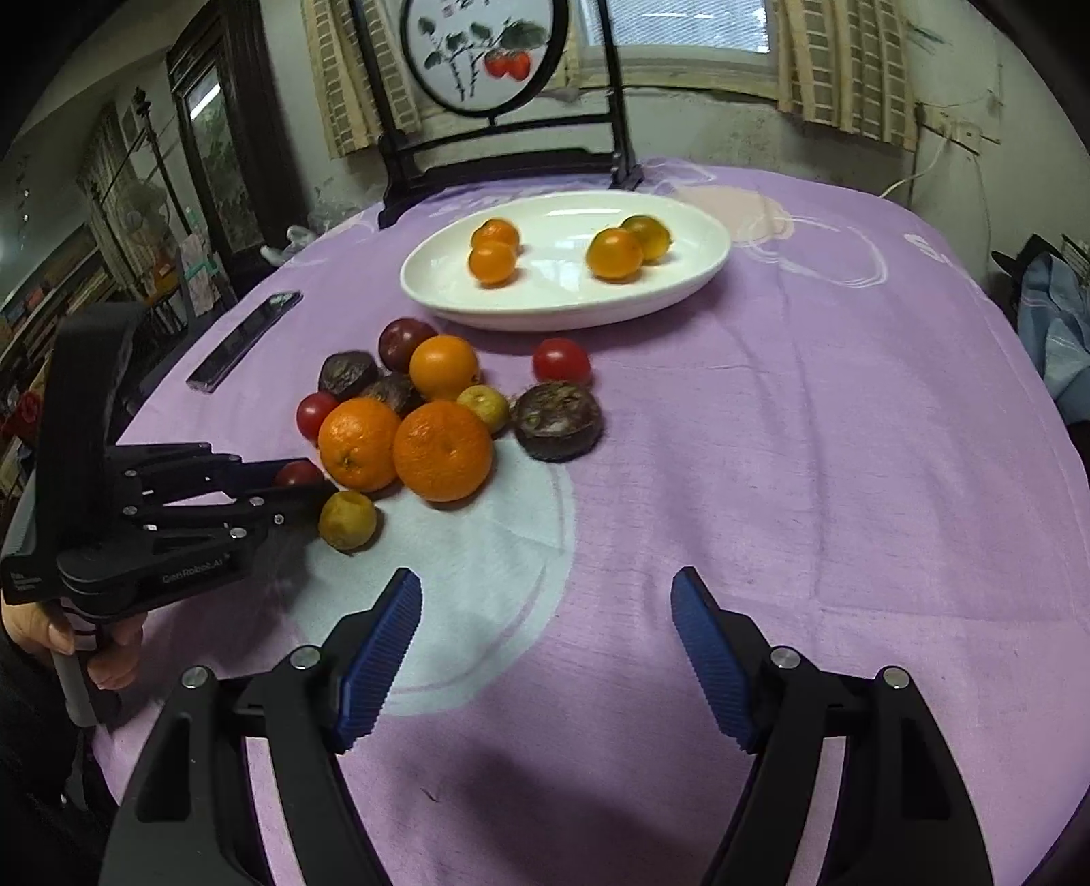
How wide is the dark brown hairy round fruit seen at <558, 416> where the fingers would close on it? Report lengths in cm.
Just about 4.0 cm.
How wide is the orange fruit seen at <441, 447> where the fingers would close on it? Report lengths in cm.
Just about 4.4 cm.
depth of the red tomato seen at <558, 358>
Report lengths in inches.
Roughly 8.2 in.
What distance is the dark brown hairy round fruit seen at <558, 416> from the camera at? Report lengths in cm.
The camera is 18.7 cm from the dark brown hairy round fruit seen at <558, 416>.
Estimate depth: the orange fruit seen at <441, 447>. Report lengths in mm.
The camera is 170 mm from the orange fruit seen at <441, 447>.
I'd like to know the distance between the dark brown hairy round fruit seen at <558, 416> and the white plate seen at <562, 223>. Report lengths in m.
Looks like 0.279 m.
